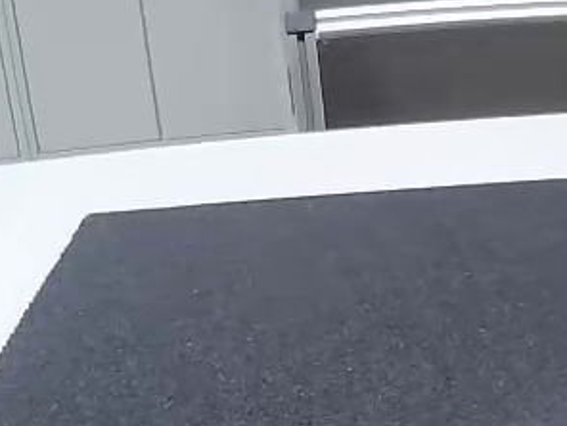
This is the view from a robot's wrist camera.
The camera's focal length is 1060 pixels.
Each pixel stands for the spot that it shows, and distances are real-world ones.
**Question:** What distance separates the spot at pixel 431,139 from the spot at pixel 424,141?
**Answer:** 1.2 centimeters

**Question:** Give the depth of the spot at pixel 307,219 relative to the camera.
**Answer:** 85.2 centimeters

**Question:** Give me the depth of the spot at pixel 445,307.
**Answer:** 67.0 centimeters

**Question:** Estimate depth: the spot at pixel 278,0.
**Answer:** 369.6 centimeters

